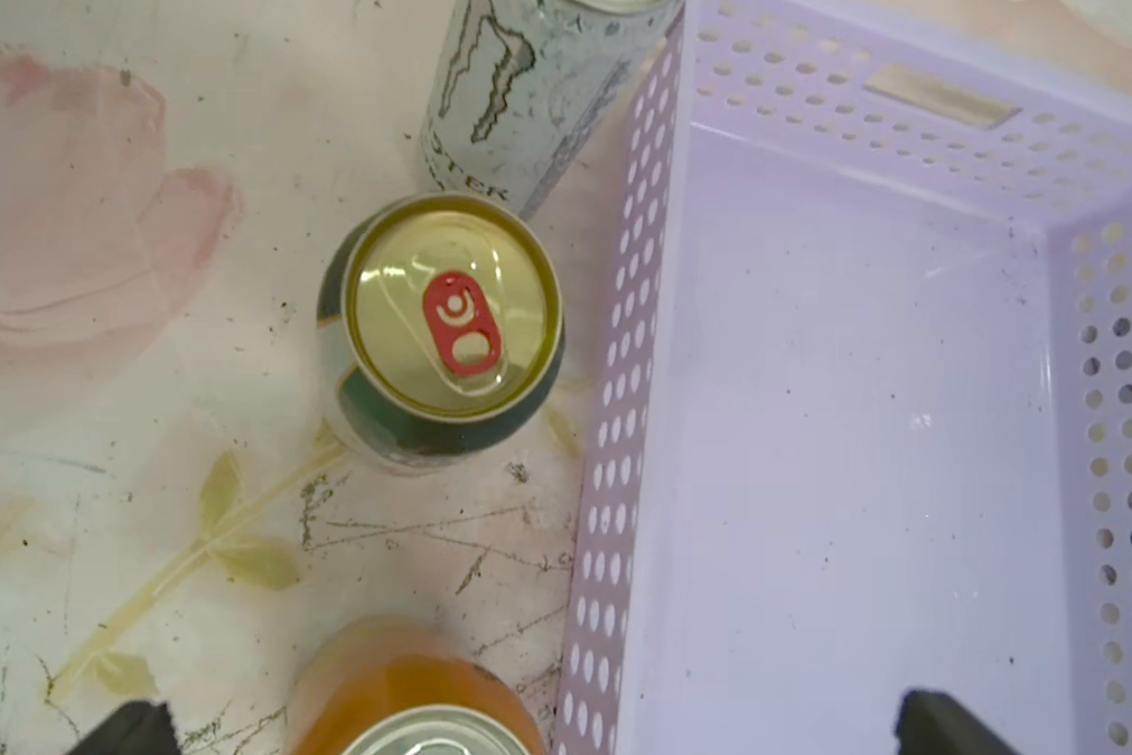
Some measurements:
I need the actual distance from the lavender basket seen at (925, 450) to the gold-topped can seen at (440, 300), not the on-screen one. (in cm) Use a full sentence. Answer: The 3D distance between the lavender basket seen at (925, 450) and the gold-topped can seen at (440, 300) comes to 26.6 centimetres.
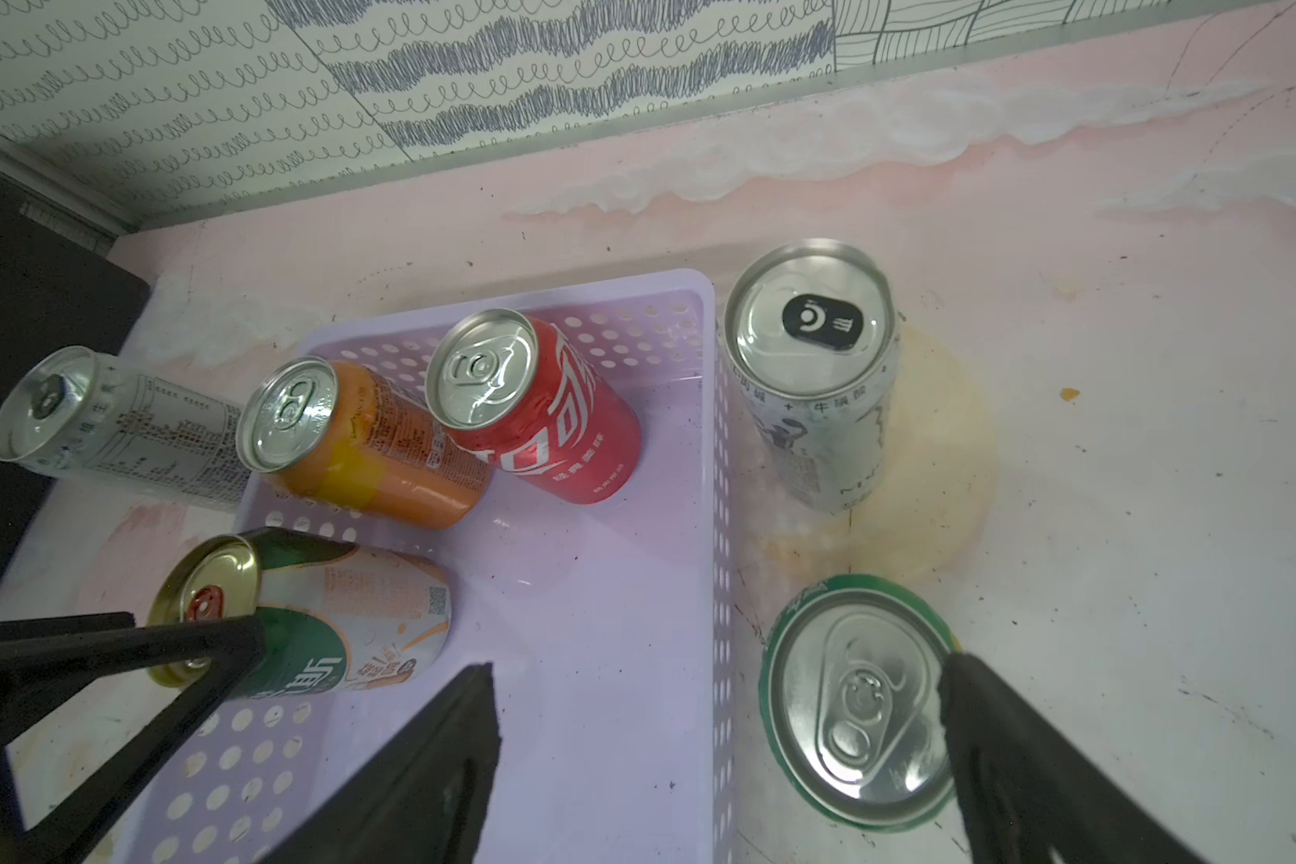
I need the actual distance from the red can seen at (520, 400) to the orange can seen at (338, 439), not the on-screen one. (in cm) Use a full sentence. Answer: The 3D distance between the red can seen at (520, 400) and the orange can seen at (338, 439) comes to 9.6 centimetres.
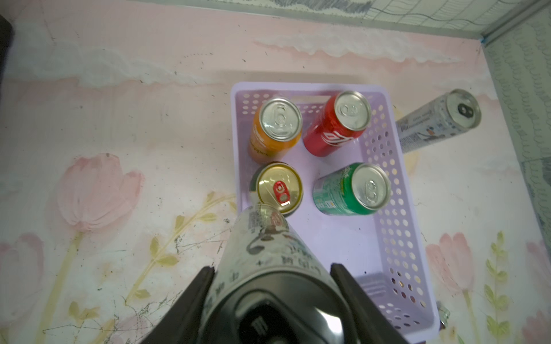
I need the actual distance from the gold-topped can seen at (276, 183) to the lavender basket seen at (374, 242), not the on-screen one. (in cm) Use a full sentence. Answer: The 3D distance between the gold-topped can seen at (276, 183) and the lavender basket seen at (374, 242) comes to 24.4 centimetres.
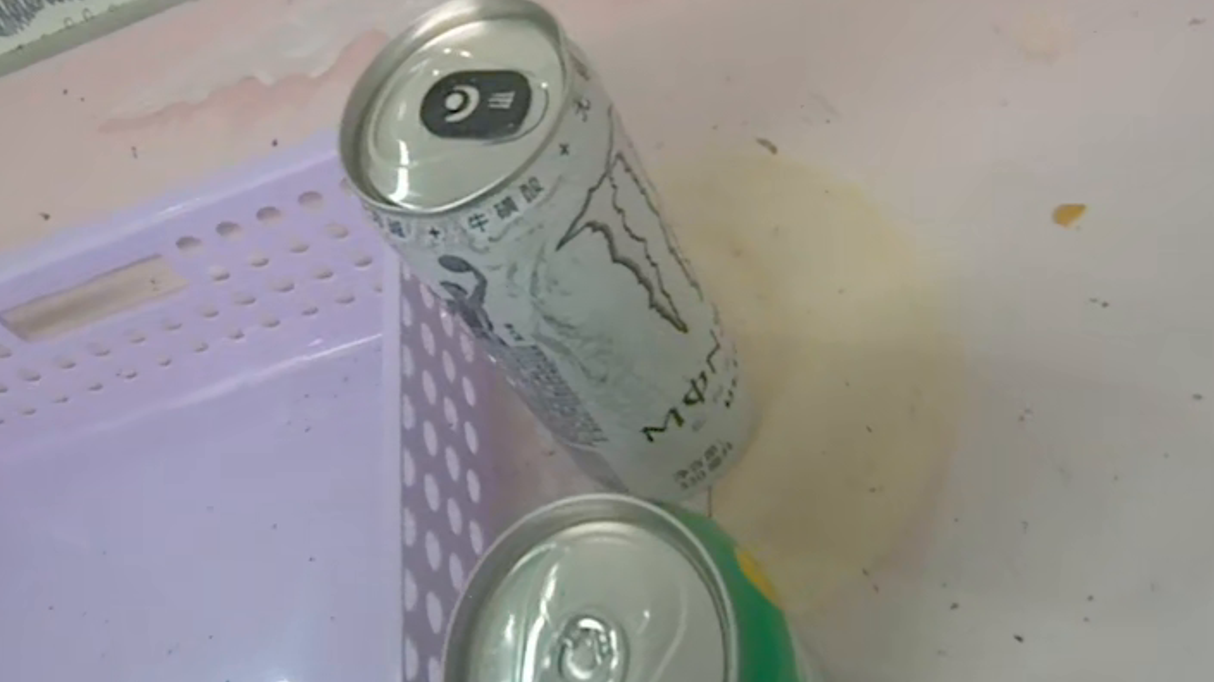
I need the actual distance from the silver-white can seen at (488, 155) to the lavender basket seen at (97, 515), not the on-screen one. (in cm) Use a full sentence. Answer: The 3D distance between the silver-white can seen at (488, 155) and the lavender basket seen at (97, 515) comes to 26.0 centimetres.
